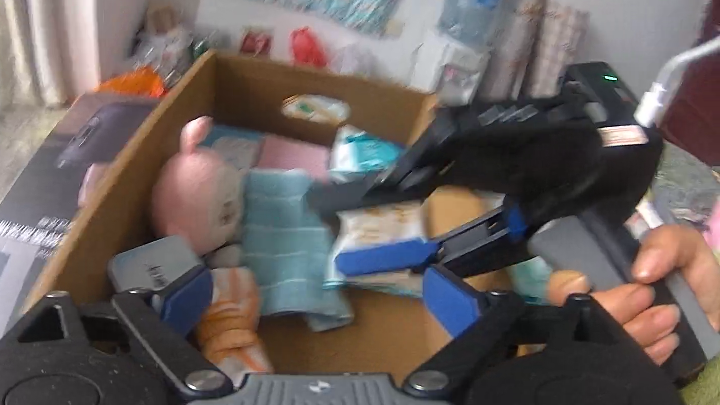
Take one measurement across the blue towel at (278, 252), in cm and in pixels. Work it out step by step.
Real span ≈ 8.1 cm
Endpoints: (244, 261), (332, 238)
Apparent span = √((332 − 244)² + (261 − 238)²) = 91 px
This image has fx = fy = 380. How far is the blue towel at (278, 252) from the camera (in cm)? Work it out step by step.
Depth = focal length × real span / apparent span = 380 × 8.1 / 91 = 33.8 cm
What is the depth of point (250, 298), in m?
0.278
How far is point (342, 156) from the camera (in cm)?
41.9
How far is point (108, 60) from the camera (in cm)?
132.4
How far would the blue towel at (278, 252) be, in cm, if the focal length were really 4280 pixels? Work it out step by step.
Depth = focal length × real span / apparent span = 4280 × 8.1 / 91 = 381.0 cm
